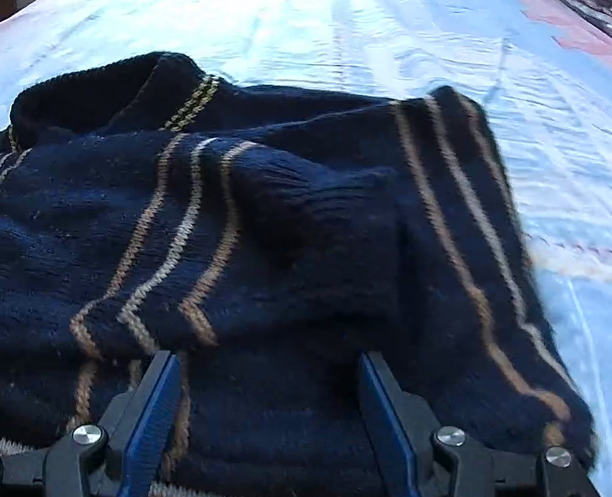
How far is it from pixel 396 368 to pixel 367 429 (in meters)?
0.023

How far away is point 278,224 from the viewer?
0.139 meters

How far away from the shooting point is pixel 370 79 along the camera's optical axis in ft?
0.875

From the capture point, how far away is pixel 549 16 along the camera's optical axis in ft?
1.575

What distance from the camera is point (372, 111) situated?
0.183 m

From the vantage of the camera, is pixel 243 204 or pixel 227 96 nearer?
pixel 243 204

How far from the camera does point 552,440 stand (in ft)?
0.273

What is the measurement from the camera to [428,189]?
6.22 inches

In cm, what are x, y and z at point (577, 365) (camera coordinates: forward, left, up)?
(12.3, -11.2, -4.6)

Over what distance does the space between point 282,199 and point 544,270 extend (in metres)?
0.126

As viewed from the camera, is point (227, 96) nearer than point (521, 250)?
No

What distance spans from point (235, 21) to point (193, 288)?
13.96 inches

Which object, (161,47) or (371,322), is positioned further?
(161,47)

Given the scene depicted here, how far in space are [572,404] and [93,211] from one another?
0.195m

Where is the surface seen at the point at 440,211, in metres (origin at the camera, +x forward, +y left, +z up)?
(0.150, -0.055, 0.015)

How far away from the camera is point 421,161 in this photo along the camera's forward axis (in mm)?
167

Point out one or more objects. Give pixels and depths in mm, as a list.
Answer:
- navy sweater [147,228]: 148 mm

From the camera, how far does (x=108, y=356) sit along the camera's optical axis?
0.370 feet
